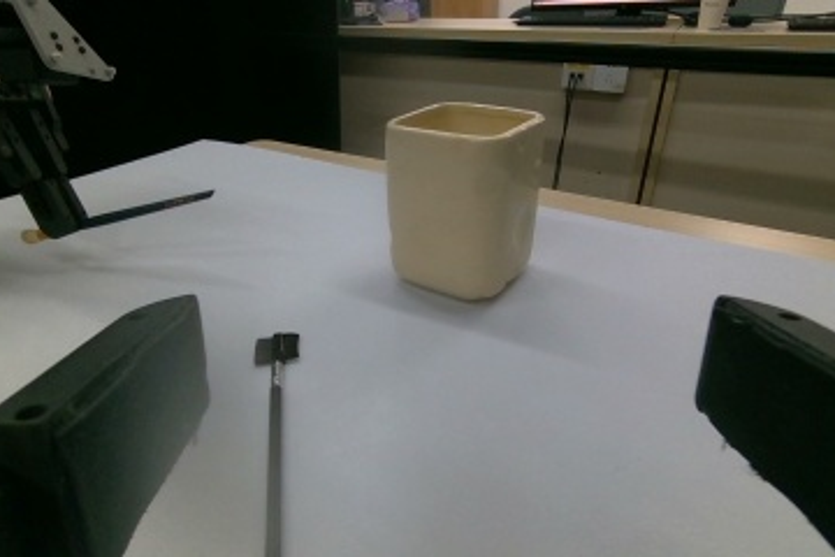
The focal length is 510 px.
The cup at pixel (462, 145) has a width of 10 cm.
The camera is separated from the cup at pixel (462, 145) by 28 cm.
